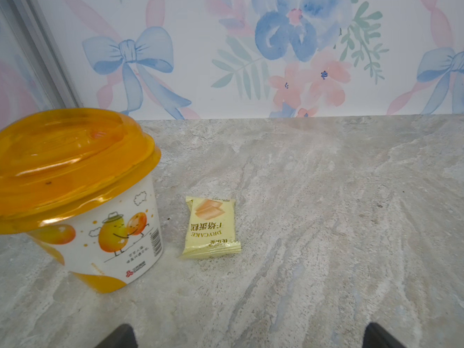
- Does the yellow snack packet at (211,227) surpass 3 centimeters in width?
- yes
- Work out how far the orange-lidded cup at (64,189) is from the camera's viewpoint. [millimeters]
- Around 121 millimeters.
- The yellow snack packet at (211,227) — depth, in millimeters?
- Estimated at 219 millimeters.
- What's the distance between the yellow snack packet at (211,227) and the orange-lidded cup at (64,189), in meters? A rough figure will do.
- About 0.12 meters apart.
